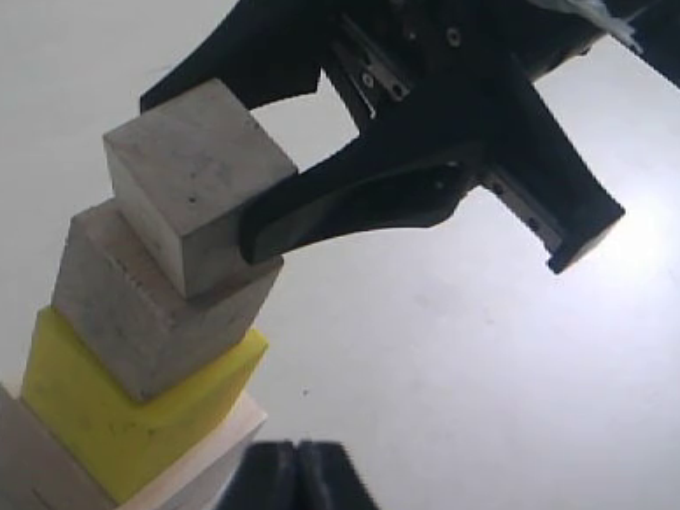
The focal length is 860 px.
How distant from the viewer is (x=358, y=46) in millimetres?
278

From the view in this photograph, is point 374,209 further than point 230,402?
No

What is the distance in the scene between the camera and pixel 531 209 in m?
0.234

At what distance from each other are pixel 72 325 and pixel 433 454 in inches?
10.20

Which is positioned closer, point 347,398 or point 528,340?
point 347,398

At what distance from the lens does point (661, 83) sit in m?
0.866

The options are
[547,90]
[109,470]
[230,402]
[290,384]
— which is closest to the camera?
[109,470]

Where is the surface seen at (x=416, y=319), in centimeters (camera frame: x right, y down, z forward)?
(4.8, 4.1, 54.8)

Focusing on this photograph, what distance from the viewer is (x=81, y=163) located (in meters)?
0.526

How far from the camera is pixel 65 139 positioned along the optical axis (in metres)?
0.534

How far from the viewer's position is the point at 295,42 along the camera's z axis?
0.272m

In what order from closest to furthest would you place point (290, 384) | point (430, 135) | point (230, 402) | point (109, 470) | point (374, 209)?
point (430, 135) < point (374, 209) < point (109, 470) < point (230, 402) < point (290, 384)

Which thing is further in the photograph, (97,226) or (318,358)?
(318,358)

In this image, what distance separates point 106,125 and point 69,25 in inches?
3.84

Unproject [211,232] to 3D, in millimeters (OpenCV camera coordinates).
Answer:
(-35, -6, 233)

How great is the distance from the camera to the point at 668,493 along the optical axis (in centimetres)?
53.6

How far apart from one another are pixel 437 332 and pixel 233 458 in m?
0.209

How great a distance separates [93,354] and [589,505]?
33.4 centimetres

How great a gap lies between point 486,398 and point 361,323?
8.8cm

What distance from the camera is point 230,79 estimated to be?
0.858ft

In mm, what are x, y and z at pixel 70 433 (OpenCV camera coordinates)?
(-101, 67, 318)

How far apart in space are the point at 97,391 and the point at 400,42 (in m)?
0.153

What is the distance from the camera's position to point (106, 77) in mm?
582
